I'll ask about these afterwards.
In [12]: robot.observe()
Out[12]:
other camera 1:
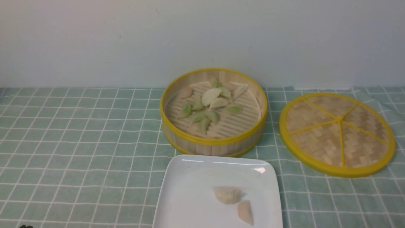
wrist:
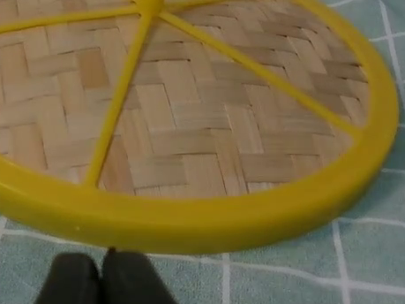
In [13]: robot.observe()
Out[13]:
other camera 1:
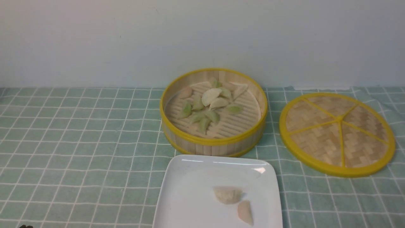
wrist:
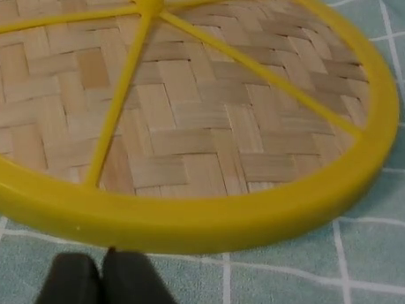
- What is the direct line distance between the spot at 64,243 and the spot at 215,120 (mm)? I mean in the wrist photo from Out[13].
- Estimated: 88 mm.
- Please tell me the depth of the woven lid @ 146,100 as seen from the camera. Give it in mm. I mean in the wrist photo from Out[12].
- I'd say 351 mm.
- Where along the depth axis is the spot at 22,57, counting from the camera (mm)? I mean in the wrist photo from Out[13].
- The spot at 22,57 sits about 363 mm away.
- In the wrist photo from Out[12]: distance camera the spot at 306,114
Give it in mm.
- Approximately 368 mm.
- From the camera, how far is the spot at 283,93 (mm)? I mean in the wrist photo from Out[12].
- I'd say 375 mm.
